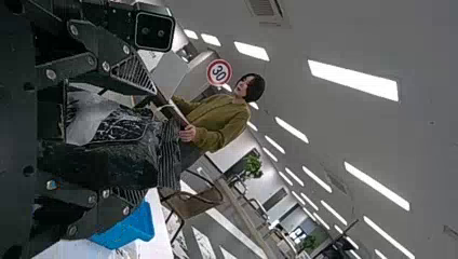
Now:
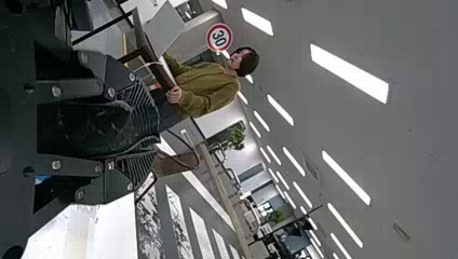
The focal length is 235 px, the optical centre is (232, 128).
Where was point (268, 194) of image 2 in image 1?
[297, 219]
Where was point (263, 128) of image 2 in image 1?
[277, 151]
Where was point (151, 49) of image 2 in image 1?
[160, 93]
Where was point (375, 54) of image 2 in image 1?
[374, 56]
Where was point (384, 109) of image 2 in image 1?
[397, 107]
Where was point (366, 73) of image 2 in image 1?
[370, 76]
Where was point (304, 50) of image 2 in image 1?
[302, 67]
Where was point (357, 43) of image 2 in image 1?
[353, 50]
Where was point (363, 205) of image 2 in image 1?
[403, 212]
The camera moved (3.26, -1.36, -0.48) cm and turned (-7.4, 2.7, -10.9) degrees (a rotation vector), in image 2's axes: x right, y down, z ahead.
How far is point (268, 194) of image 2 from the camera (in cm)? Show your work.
Match in image 1: (297, 219)
Lens distortion: small
Corrected for the turn = (297, 219) rotated by (7.4, -2.7, 10.9) degrees = (268, 194)
Shift in x = 268 − 268 = 0 px, too small to triangulate
Depth by eye ≈ 775.7 cm
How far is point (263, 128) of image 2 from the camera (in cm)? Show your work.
Match in image 1: (277, 151)
Lens distortion: small
Corrected for the turn = (277, 151) rotated by (7.4, -2.7, 10.9) degrees = (263, 128)
Shift in x = 263 − 263 = 0 px, too small to triangulate
Depth by eye ≈ 770.9 cm
